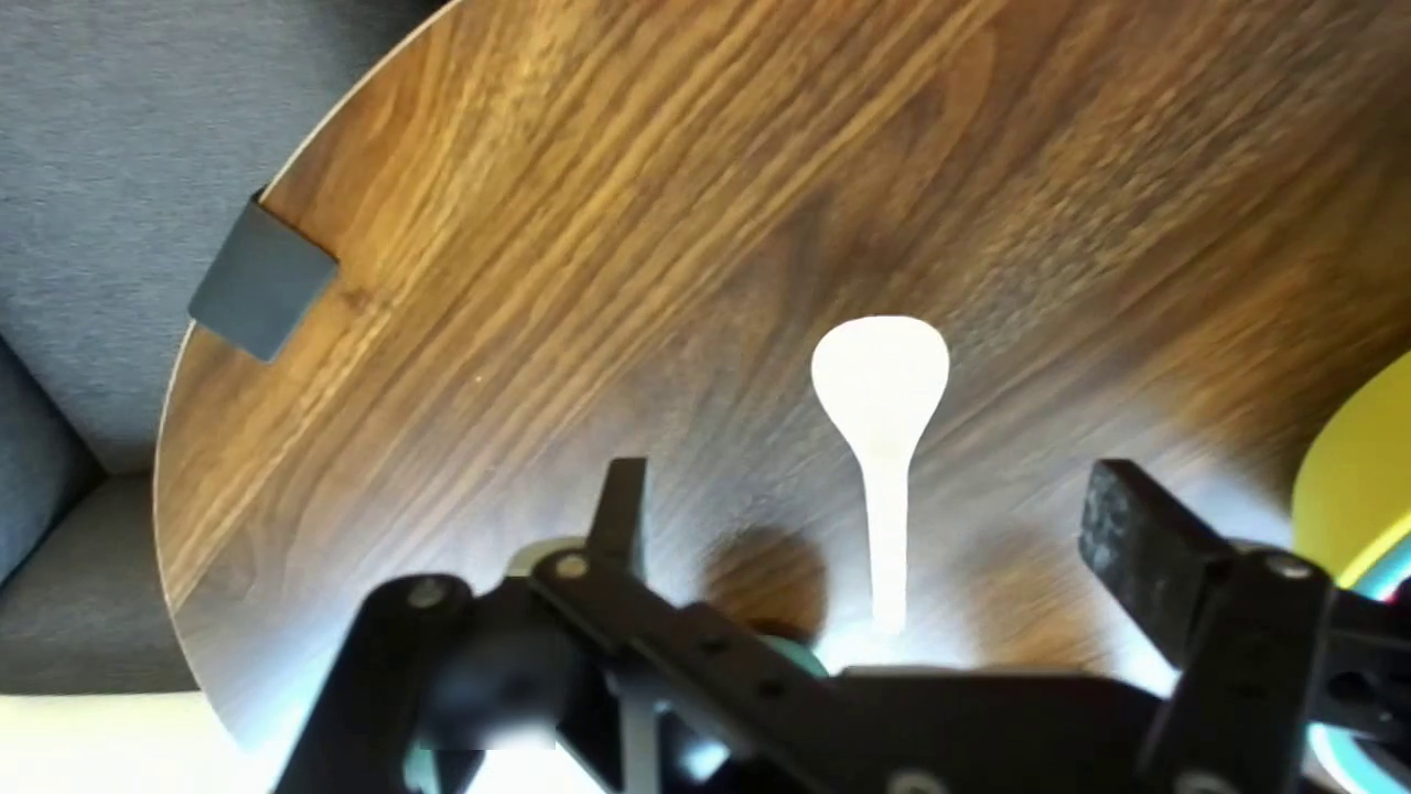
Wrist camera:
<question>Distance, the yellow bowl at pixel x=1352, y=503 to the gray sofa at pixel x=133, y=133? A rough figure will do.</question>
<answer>Around 45 in</answer>
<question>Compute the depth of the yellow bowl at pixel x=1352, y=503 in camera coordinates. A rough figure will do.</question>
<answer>Around 8 in</answer>
